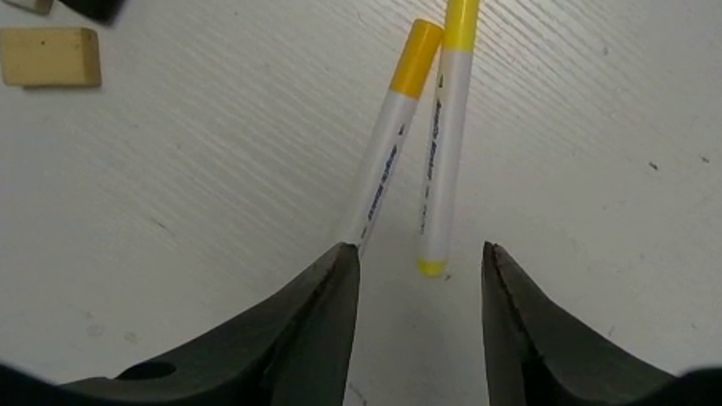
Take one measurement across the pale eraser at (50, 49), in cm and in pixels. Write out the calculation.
Real size ≈ 2.2 cm
Opposite edges: (50, 29), (50, 86)
Apparent size = 86 − 29 = 57 px
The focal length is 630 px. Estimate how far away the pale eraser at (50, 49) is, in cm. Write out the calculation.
Distance = focal length × real size / apparent size = 630 × 2.2 / 57 = 24.3 cm
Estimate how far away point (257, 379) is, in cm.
7.5
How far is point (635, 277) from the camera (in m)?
0.269
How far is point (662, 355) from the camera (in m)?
0.274
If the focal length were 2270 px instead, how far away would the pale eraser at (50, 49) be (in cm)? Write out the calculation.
Distance = focal length × real size / apparent size = 2270 × 2.2 / 57 = 87.6 cm
